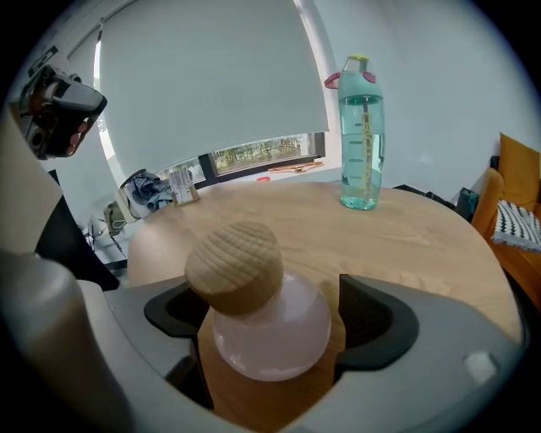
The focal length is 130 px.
- Measure how much further back pixel 261,106 is relative to pixel 357,162.
- 469 mm.
- Estimate how far from the lens pixel 293,201 is.
- 286 mm.
- Let me know the depth of pixel 184,168.
- 410 mm.
- Can you tell me whether pixel 225,127 or pixel 176,237 is closer to the camera?
- Pixel 176,237.
